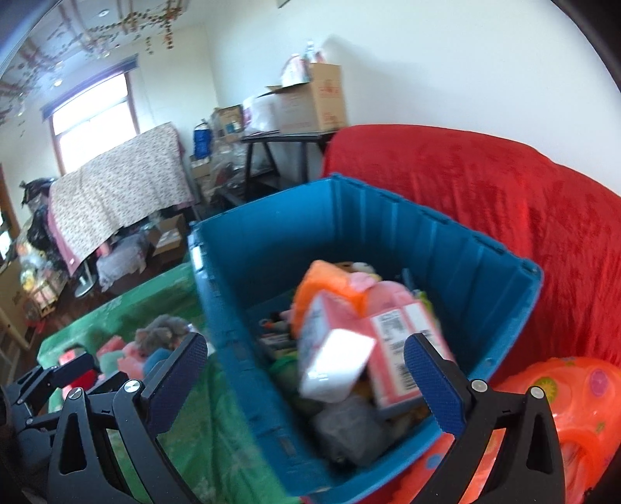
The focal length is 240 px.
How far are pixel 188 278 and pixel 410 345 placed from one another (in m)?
0.770

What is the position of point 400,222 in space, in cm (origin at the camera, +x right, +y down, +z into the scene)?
(19.1, -8.5, 45.6)

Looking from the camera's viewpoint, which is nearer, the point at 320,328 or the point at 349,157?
the point at 320,328

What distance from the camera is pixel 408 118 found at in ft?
2.276

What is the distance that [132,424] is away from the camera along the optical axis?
0.046 meters

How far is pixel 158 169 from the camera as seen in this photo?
1671 mm

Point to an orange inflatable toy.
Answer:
(575, 403)

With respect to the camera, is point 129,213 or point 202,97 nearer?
point 129,213

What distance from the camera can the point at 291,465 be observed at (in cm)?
13.0

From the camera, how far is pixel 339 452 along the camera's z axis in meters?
0.217

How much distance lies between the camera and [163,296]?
27.68 inches

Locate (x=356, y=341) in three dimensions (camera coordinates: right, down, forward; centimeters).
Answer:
(4.6, 7.1, 20.9)

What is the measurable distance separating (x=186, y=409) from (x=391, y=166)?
2.600ft

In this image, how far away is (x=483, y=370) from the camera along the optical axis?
0.163 meters

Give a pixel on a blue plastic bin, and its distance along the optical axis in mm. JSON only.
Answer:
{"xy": [388, 217], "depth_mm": 480}

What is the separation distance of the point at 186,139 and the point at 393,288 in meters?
3.089

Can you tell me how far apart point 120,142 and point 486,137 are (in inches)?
131.34

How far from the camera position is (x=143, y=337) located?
1.664 feet

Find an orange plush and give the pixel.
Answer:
(322,287)

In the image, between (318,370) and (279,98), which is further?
(279,98)

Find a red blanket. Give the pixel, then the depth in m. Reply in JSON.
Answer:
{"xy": [485, 194], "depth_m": 0.379}
